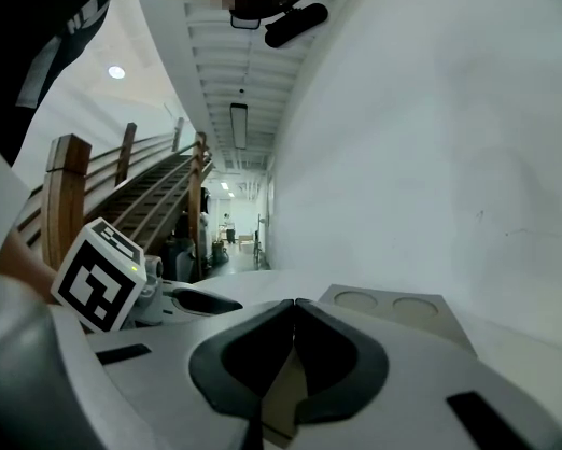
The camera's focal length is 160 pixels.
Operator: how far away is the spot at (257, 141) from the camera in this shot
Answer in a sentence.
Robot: Its depth is about 292.1 cm.
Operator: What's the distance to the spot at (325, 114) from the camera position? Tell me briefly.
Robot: Depth: 85.6 cm.
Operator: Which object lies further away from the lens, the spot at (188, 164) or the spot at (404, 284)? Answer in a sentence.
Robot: That's the spot at (188, 164).
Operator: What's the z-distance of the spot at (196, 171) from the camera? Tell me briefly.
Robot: Close to 228.6 cm.
